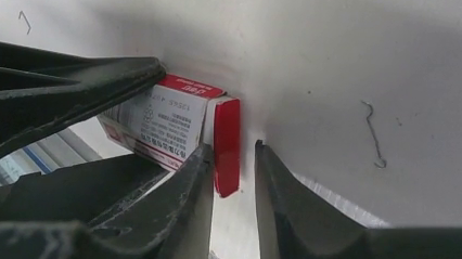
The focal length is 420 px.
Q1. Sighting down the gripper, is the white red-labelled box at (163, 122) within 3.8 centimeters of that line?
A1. yes

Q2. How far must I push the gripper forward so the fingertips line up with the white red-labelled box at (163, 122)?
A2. 1.6 centimeters

